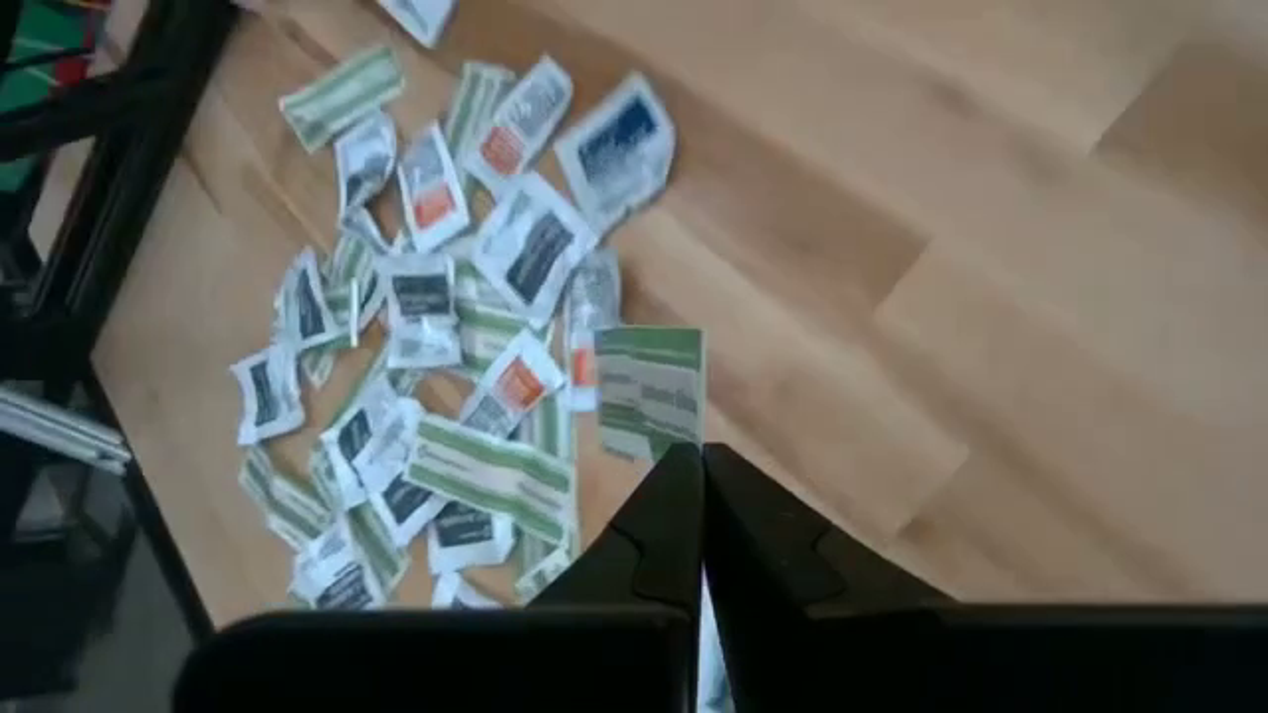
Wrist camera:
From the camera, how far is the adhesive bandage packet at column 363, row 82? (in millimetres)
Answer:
344
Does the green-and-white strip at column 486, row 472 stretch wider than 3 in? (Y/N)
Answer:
N
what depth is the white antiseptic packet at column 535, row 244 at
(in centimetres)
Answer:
28
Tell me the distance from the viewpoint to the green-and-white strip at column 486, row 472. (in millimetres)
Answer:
281
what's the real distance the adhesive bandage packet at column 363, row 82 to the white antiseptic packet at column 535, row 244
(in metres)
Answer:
0.16
